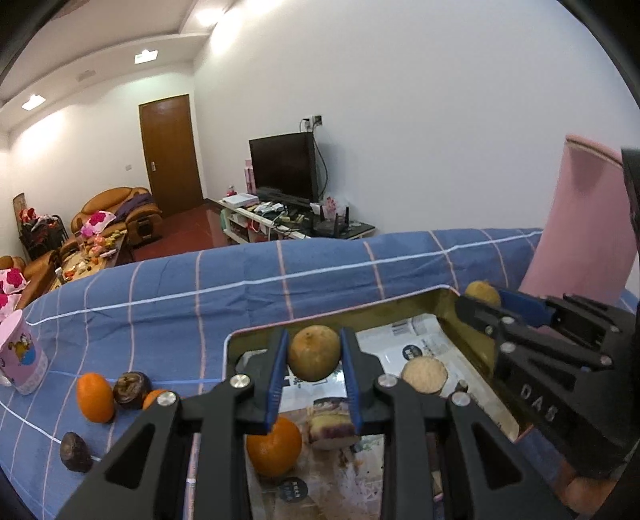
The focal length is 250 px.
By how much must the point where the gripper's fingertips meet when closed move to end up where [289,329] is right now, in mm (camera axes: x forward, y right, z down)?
(56, -18, 9)

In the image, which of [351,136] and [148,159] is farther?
[148,159]

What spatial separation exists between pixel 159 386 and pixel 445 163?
3.806ft

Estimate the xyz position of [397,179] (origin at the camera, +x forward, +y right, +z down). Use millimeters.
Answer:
(1112, 425, -472)

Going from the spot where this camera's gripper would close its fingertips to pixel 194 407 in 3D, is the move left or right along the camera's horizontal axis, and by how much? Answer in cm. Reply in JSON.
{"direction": "left", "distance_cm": 3.9}

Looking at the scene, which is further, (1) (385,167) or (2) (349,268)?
(1) (385,167)

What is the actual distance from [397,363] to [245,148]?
2.605m

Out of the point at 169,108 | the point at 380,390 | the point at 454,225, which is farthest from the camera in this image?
the point at 169,108

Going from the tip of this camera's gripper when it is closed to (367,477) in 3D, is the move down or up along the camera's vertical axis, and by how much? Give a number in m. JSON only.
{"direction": "down", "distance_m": 0.095}

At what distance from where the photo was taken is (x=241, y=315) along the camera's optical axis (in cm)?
22.0

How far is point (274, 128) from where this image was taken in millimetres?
1745

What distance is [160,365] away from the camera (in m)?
0.194

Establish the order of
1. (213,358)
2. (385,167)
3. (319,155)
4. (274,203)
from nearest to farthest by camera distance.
1. (213,358)
2. (385,167)
3. (319,155)
4. (274,203)

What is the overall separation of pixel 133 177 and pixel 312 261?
4.262 meters

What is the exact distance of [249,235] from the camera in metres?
1.965

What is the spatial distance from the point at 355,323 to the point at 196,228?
327.4 cm

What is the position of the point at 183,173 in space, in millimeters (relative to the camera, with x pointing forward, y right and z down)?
(3554, -2232, -1730)

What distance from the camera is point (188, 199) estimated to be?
3792 millimetres

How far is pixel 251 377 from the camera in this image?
78mm

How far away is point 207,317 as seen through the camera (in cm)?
21.8

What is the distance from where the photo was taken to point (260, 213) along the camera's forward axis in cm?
167.4

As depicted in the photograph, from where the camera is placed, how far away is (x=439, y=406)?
6.4 centimetres

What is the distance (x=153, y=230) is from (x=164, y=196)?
48.06 inches

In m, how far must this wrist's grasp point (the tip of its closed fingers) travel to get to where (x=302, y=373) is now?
0.030

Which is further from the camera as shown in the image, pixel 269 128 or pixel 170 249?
pixel 170 249

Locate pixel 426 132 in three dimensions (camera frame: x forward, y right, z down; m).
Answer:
(0.874, 0.507, -0.630)

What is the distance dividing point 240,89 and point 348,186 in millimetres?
1748
